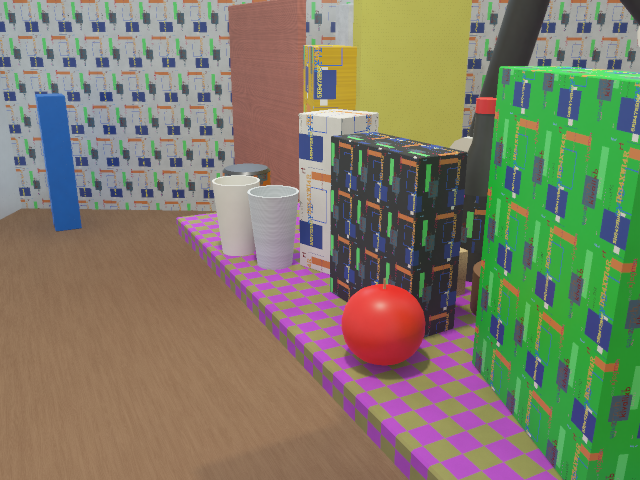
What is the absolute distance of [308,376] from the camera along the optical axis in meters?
2.103

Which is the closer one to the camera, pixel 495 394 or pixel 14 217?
pixel 495 394

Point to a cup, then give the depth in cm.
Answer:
(235, 213), 85.4 cm

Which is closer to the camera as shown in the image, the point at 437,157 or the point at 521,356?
the point at 521,356

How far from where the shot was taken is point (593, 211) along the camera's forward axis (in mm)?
384

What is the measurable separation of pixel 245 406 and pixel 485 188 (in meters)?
1.396

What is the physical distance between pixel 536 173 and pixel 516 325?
0.127 m

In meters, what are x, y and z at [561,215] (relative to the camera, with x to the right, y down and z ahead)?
(0.168, -0.017, 0.421)

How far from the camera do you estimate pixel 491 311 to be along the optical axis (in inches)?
21.30

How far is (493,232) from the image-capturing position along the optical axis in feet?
1.736

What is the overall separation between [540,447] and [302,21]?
2.184 meters

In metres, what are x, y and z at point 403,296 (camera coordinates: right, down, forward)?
(0.078, 0.053, 0.569)

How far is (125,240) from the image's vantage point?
11.501ft

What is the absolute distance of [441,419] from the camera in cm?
50.5

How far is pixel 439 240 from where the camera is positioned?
61.4 cm

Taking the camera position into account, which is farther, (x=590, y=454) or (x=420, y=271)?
(x=420, y=271)

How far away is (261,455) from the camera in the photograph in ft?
5.594

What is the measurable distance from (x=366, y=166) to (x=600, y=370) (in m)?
0.333
